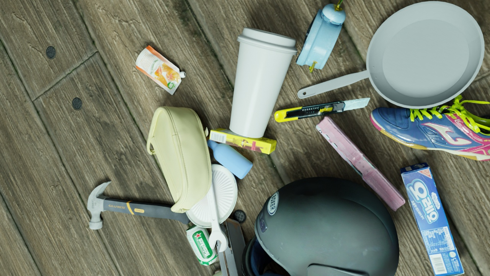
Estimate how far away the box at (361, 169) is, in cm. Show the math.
Opposite edges: (320, 121), (400, 206)
Actual size parallel to the image plane ≈ 24.5 cm
Size in the image = sqrt((400 - 320)^2 + (206 - 121)^2) = 117 px
Focal length ≈ 350 px
Depth = focal length * actual size / size in the image = 350 * 24.5 / 117 = 73.3 cm
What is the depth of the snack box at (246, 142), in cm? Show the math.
Opposite edges: (210, 132), (275, 148)
Actual size parallel to the image plane ≈ 15.9 cm
Size in the image = sqrt((275 - 210)^2 + (148 - 132)^2) = 67 px
Depth = focal length * actual size / size in the image = 350 * 15.9 / 67 = 83.1 cm
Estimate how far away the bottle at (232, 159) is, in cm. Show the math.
Opposite edges: (207, 141), (248, 172)
Actual size parallel to the image plane ≈ 12.4 cm
Size in the image = sqrt((248 - 207)^2 + (172 - 141)^2) = 51 px
Depth = focal length * actual size / size in the image = 350 * 12.4 / 51 = 85.1 cm
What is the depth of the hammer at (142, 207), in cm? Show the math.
Opposite edges: (89, 222), (187, 217)
Actual size parallel to the image plane ≈ 27.0 cm
Size in the image = sqrt((187 - 89)^2 + (222 - 217)^2) = 98 px
Depth = focal length * actual size / size in the image = 350 * 27.0 / 98 = 96.4 cm
